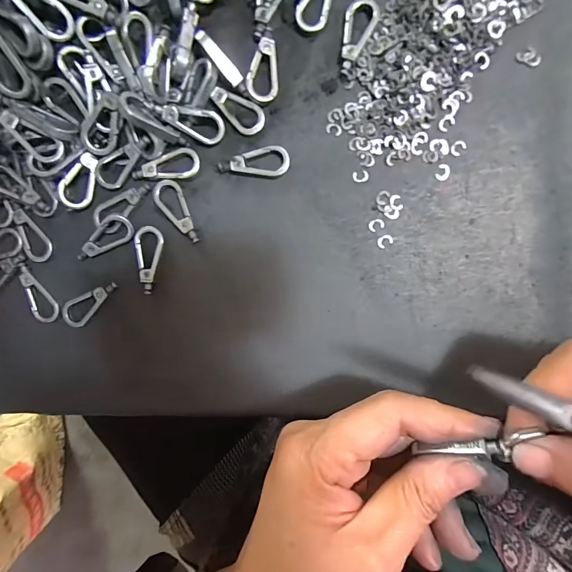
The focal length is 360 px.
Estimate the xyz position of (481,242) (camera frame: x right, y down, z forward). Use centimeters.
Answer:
(10.2, -2.3, 18.8)

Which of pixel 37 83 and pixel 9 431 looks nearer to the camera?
pixel 37 83

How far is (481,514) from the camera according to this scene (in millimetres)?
288

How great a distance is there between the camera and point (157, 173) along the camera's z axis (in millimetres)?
200

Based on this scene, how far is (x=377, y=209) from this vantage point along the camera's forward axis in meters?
0.193

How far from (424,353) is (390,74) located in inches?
5.71

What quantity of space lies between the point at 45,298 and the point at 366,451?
19.2cm

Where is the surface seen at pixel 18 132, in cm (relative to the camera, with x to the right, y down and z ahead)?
(-13.7, -7.8, 19.1)

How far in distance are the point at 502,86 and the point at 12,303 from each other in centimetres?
28.9

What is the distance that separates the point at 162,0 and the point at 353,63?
0.100 meters

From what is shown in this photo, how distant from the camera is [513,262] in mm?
187

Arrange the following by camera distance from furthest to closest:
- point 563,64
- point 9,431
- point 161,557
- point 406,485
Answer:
1. point 9,431
2. point 161,557
3. point 563,64
4. point 406,485

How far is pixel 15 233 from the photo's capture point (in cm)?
20.9

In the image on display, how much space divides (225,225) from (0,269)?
0.131m

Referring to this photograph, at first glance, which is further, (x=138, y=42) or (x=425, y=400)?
(x=138, y=42)

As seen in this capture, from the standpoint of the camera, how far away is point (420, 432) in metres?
0.139

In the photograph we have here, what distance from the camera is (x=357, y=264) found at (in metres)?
0.197

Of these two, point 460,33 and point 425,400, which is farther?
point 460,33

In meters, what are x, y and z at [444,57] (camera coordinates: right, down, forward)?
(0.078, -0.112, 0.180)

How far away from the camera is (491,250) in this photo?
0.188m

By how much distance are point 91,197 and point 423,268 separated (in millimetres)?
186

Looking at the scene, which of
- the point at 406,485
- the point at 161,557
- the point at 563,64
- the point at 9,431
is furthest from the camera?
the point at 9,431

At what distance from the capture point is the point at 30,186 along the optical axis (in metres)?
0.203
